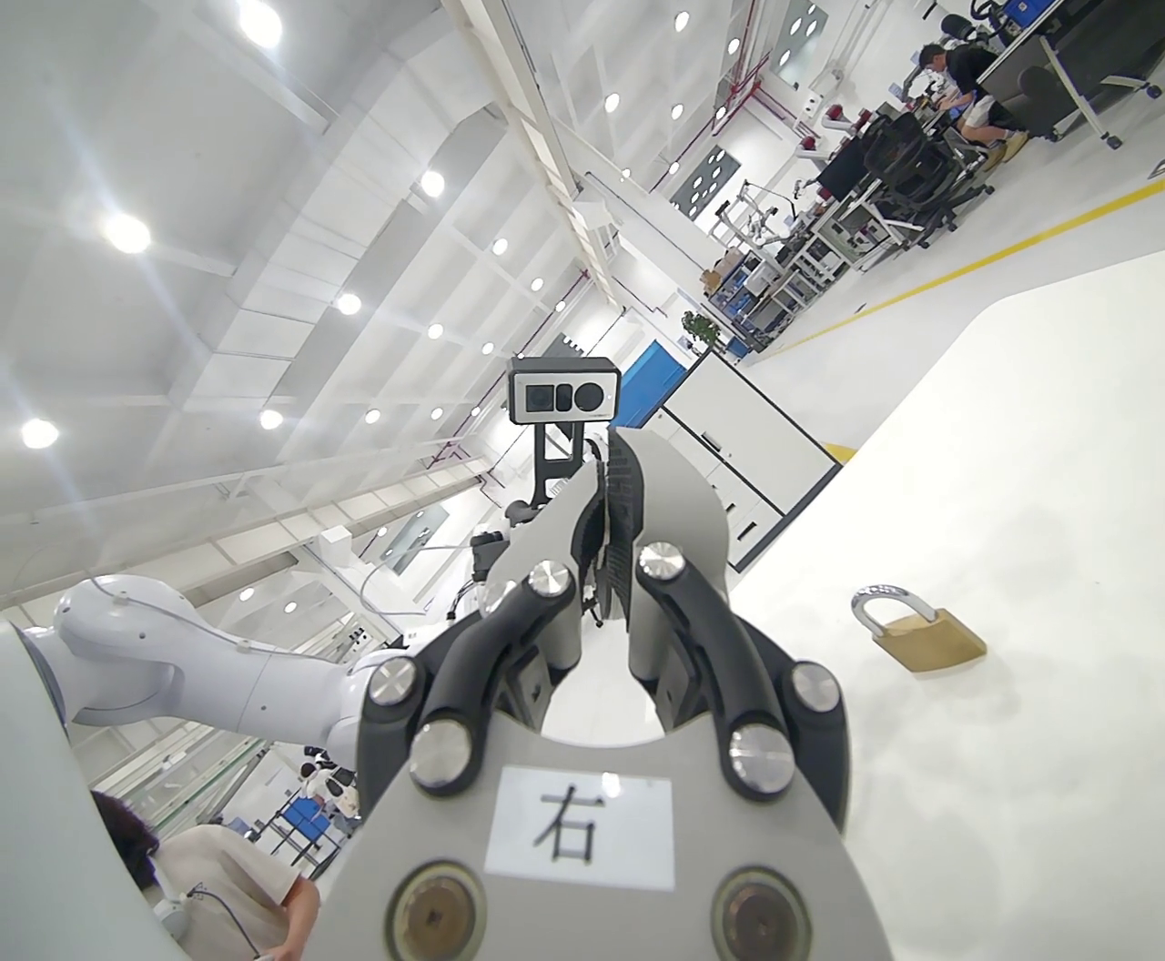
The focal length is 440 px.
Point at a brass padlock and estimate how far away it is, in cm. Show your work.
Location: (923, 632)
Edges: (863, 587), (959, 665)
Apparent size = √((959 − 863)² + (665 − 587)²) = 124 px
Physical size ≈ 6.5 cm
Depth = focal length × physical size ÷ apparent size = 440 × 6.5 ÷ 124 = 23.1 cm
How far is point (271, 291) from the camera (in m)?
3.078
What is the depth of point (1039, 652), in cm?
19.0
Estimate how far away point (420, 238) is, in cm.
397.0
